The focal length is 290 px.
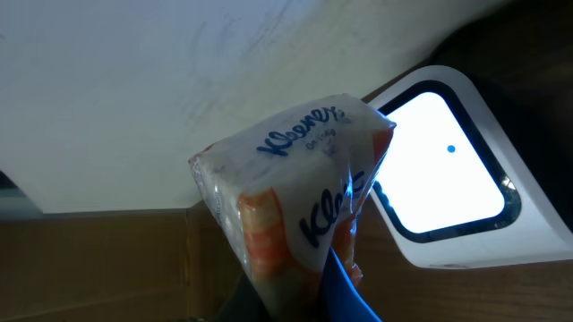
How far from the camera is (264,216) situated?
0.061 m

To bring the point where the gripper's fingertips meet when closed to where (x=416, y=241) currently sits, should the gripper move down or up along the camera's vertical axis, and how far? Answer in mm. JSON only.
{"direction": "down", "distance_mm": 29}

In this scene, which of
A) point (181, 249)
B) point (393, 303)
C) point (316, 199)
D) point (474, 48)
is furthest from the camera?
point (181, 249)

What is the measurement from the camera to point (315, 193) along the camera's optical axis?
6.7cm

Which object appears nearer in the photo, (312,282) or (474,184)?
(312,282)

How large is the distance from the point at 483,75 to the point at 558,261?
12.5 centimetres

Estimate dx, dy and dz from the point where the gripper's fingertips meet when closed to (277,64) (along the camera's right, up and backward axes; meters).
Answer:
(-0.005, 0.104, -0.118)

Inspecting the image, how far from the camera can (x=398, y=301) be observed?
0.249 metres

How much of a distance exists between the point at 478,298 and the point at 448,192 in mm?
74

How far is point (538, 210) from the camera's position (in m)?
0.165

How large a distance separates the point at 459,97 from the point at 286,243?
0.196 m

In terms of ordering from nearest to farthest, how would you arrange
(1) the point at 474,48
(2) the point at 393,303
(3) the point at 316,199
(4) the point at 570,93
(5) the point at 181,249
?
(3) the point at 316,199
(4) the point at 570,93
(1) the point at 474,48
(2) the point at 393,303
(5) the point at 181,249

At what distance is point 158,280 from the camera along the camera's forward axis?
0.776 meters

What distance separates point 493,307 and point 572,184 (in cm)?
9.1

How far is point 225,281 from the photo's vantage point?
0.588 meters

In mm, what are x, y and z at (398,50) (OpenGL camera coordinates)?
(89, 84, -223)

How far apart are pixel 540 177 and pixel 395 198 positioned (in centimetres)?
9.6

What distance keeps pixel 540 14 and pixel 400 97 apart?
3.76 inches

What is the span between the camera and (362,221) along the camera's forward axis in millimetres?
286

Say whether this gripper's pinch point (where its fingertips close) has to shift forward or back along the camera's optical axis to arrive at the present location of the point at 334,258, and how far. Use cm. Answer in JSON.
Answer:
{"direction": "back", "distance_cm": 1.8}

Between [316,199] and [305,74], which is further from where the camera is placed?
[305,74]

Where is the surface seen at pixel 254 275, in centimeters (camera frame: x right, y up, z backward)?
(-0.7, -2.6, -6.5)

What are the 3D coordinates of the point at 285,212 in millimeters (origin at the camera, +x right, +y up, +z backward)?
(0, -11, -62)

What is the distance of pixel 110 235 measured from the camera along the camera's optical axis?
0.738m

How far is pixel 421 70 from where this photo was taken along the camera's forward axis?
0.740 ft

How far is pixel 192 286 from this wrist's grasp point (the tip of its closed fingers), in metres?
0.782

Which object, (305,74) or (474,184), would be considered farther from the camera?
(305,74)
